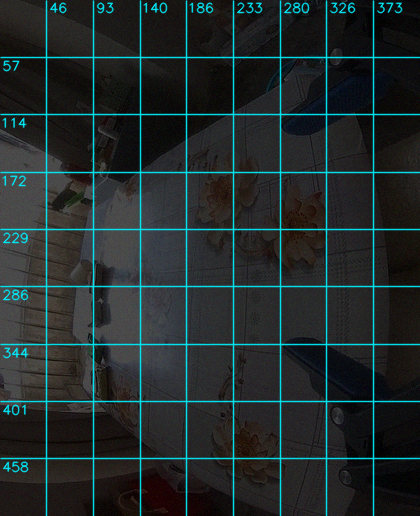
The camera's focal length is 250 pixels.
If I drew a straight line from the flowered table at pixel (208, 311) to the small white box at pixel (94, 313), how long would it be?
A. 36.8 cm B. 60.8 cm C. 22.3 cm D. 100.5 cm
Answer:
A. 36.8 cm
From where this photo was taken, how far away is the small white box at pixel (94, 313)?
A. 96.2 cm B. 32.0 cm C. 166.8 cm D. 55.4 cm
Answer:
D. 55.4 cm
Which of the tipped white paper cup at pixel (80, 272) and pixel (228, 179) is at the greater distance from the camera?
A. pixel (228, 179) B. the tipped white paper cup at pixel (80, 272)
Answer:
B. the tipped white paper cup at pixel (80, 272)
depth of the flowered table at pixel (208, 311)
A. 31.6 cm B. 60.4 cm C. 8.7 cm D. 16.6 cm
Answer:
A. 31.6 cm
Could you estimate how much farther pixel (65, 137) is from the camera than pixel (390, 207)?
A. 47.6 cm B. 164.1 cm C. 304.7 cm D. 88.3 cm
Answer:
D. 88.3 cm
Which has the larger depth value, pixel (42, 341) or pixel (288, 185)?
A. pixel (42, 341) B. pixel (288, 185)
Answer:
A. pixel (42, 341)
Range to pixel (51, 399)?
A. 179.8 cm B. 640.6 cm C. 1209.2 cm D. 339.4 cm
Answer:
A. 179.8 cm
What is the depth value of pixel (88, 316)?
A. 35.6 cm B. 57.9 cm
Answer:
B. 57.9 cm
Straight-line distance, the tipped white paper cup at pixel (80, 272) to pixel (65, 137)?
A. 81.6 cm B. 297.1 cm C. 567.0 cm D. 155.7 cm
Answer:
A. 81.6 cm
